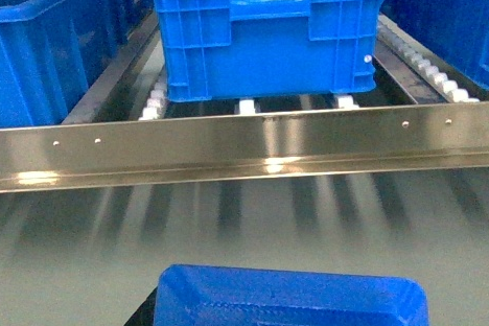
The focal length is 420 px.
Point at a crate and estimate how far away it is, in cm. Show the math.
Pixel: (264, 21)
Endpoints: (160, 24), (377, 11)
Span in pixels = sqrt((377 - 160)**2 + (24 - 11)**2) = 217 px
Actual span ~ 29.7 cm
Distance from the camera = focal length * actual span / span in pixels = 420 * 29.7 / 217 = 57.5 cm
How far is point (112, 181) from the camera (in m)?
0.619
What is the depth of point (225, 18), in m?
0.571
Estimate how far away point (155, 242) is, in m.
0.907
